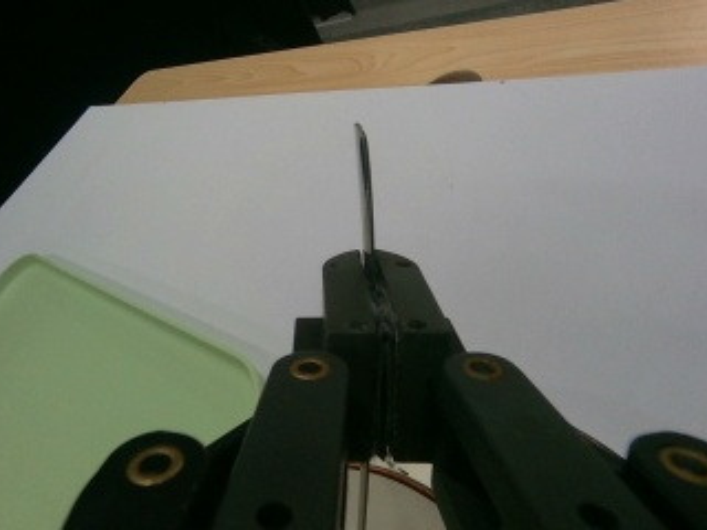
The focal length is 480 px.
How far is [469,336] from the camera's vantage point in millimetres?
224

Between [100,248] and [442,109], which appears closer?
[442,109]

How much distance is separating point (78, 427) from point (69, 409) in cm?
2.0

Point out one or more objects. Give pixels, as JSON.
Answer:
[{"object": "handle", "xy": [365, 204]}]

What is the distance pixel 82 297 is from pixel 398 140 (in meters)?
0.281

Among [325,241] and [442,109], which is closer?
[325,241]

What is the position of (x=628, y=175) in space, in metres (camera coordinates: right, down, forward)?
(0.130, -0.043, 0.235)

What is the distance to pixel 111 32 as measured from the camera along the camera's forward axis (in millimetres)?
1116

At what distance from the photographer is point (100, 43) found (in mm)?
1099

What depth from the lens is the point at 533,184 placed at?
0.840 feet

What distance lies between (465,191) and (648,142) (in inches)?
3.51

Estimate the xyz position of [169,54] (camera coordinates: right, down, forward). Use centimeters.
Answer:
(-49.6, -56.7, 125.7)

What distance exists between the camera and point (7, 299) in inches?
17.21

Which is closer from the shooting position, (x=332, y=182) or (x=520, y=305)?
(x=520, y=305)

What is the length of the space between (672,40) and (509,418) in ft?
1.076

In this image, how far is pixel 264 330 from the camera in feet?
0.918

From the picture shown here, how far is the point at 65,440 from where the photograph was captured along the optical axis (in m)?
0.297

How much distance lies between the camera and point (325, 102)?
391 millimetres
